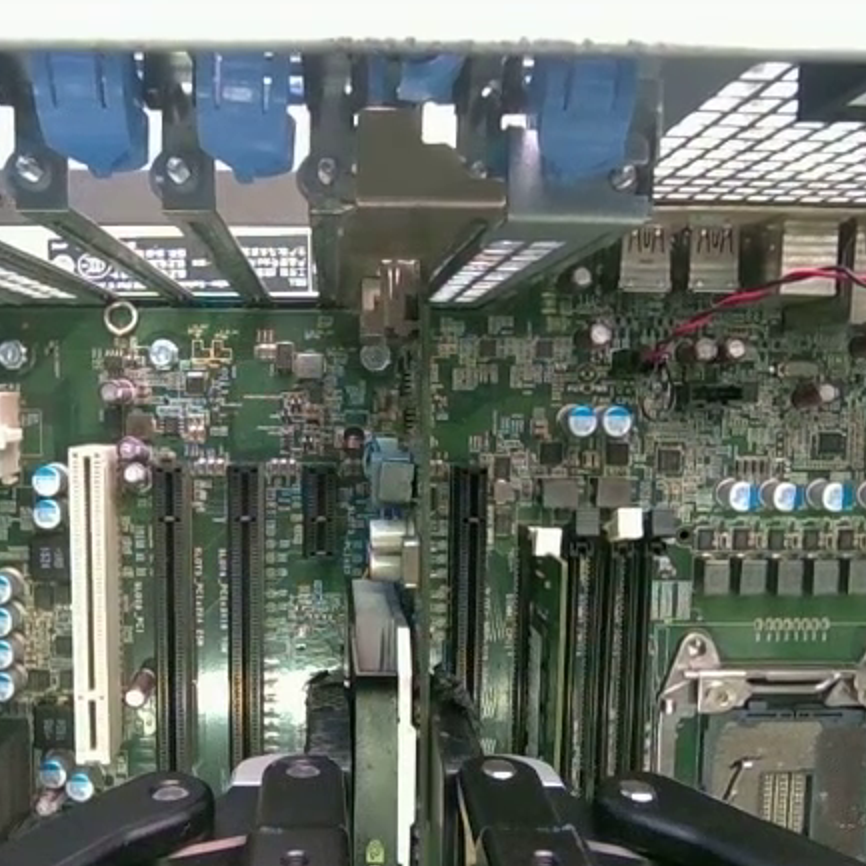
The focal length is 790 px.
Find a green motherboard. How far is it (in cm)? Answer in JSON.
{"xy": [645, 433], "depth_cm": 22.0}
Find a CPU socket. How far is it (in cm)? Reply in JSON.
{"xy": [787, 743], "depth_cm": 22.6}
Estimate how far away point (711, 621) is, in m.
0.224
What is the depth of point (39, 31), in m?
0.067
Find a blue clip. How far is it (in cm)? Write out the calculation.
Location: (247, 105)
Edges: (197, 117), (291, 117)
Span in the image = 291 − 197 = 94 px
Real span ≈ 1.1 cm
Depth = focal length × real span / span in the image = 790 × 1.1 / 94 = 9.2 cm
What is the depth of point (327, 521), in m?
0.218
